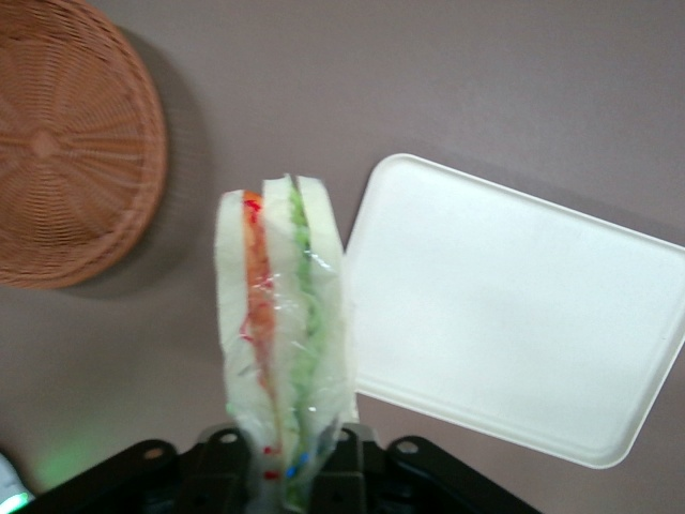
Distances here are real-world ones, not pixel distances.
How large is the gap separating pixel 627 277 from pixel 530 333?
0.117 m

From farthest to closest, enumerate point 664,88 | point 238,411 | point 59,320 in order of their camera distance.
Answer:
point 59,320, point 664,88, point 238,411

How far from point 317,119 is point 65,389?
1.440ft

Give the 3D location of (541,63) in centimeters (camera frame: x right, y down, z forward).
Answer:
(19.7, -20.0, 41.5)

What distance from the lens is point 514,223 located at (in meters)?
0.440

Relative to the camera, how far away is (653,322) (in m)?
0.449

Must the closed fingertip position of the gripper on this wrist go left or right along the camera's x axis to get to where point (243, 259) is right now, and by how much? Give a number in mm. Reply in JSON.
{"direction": "left", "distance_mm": 22}

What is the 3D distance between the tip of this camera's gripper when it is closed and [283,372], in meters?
0.046

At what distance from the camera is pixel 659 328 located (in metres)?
0.450

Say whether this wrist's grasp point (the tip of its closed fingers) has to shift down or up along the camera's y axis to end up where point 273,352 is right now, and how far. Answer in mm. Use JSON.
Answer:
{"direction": "up", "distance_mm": 25}

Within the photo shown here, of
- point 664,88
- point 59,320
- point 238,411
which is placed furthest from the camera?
point 59,320

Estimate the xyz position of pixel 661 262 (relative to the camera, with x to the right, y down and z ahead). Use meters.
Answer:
(0.337, 0.000, 0.439)

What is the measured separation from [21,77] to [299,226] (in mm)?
463

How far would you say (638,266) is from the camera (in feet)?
1.444

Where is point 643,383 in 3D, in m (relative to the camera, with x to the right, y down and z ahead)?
(0.333, 0.136, 0.460)

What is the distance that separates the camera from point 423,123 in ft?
1.413

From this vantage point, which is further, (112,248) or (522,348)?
(522,348)

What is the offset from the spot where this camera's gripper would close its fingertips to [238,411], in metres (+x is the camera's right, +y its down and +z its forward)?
(-0.019, -0.009, -0.044)

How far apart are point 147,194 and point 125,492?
0.357 metres

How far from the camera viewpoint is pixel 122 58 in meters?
0.380

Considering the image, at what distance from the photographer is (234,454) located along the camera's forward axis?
108mm

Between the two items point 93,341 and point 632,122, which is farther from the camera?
point 93,341

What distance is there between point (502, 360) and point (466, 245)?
0.450 ft

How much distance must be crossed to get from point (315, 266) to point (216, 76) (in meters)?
0.373

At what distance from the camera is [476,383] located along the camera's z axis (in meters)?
0.470

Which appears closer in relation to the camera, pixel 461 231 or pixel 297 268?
pixel 297 268

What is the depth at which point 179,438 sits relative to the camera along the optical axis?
503 millimetres
